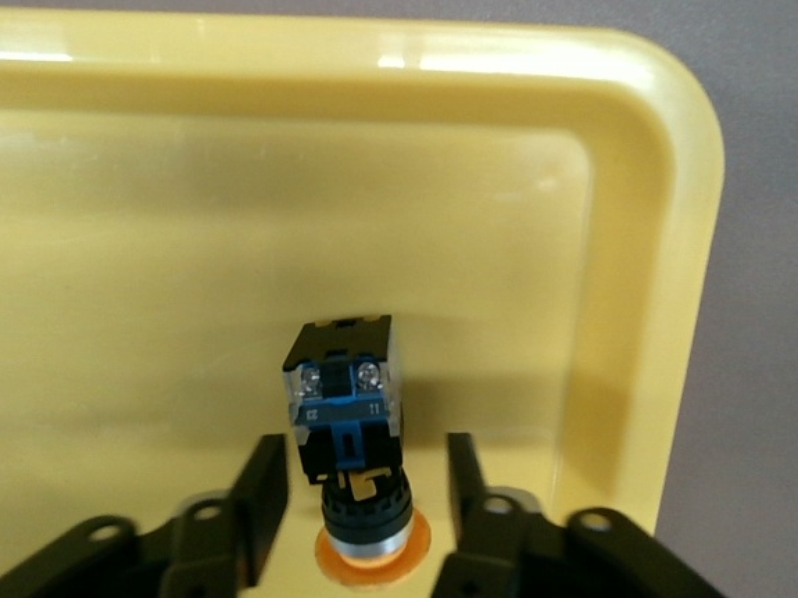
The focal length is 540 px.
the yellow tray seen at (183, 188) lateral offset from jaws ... 0.056 meters left.
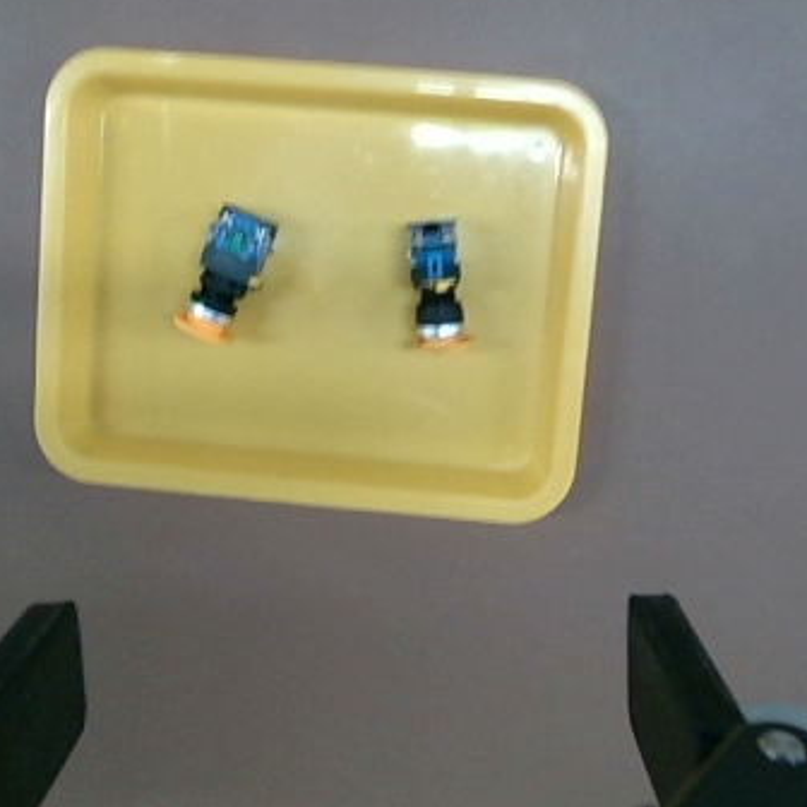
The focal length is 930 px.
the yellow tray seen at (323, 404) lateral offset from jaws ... 0.044 meters left.
